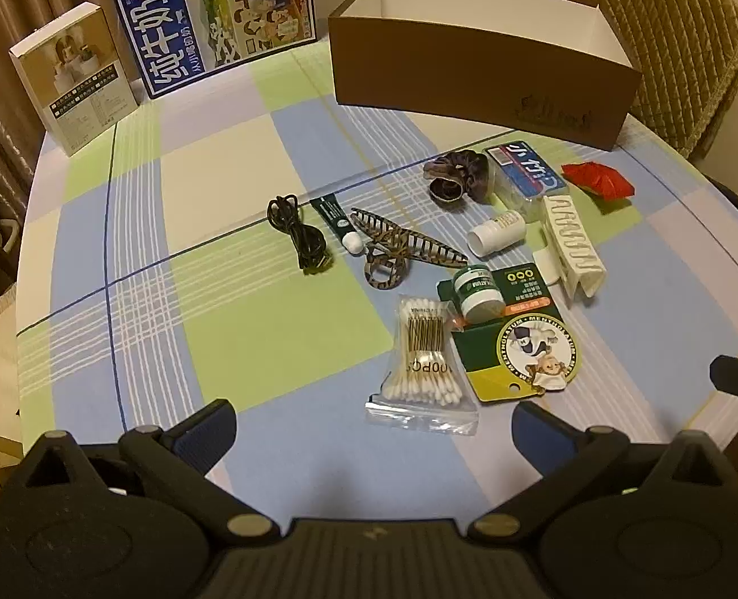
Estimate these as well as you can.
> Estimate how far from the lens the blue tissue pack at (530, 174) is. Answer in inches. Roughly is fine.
14 inches
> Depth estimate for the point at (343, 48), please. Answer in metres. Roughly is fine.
0.42 metres
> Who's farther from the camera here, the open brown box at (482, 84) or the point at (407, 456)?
the open brown box at (482, 84)
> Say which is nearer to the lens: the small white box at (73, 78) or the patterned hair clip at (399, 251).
the patterned hair clip
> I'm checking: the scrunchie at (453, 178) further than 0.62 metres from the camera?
no
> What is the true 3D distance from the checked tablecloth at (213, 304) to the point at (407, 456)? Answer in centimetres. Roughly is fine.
20 centimetres
